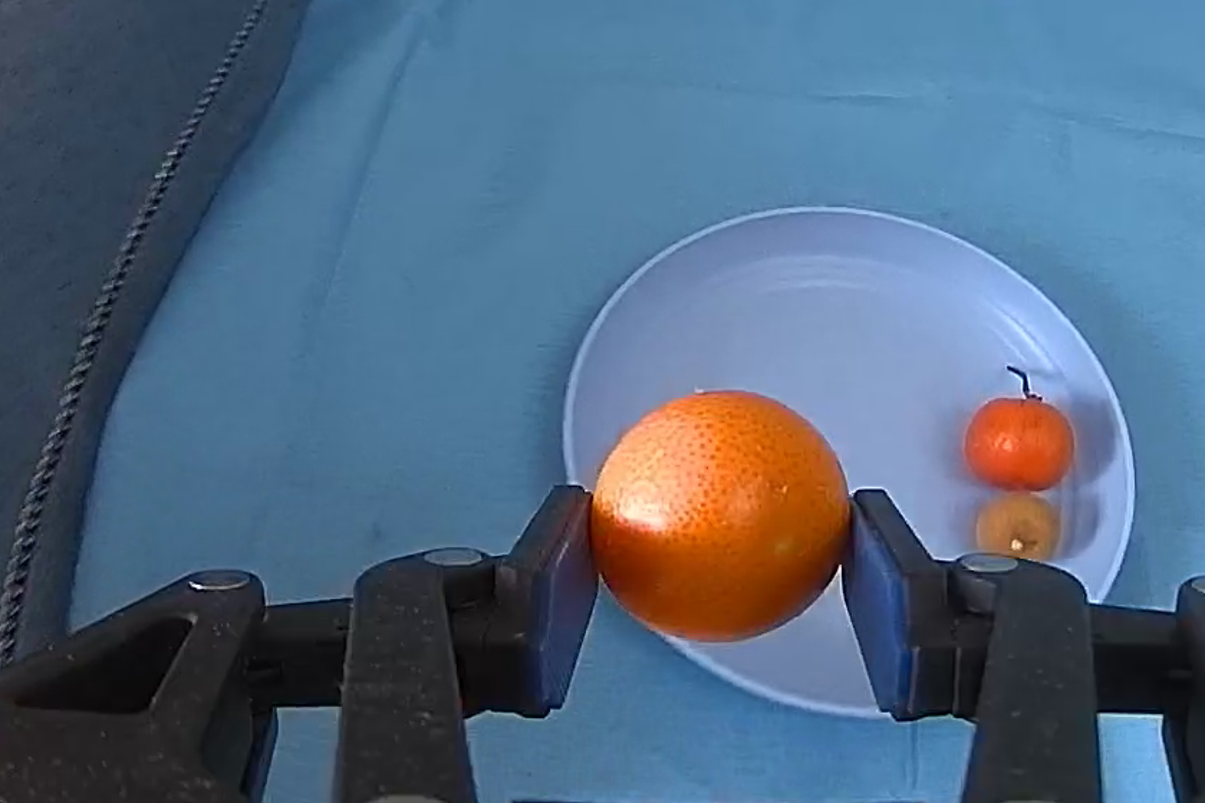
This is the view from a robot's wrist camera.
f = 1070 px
Please work out how wide the large orange seen at (720, 523) is. In mm, please. Leave out the unit.
32
Please tell me the depth of the pale blue plate as seen from the camera. In mm, please. Leave out the unit.
396
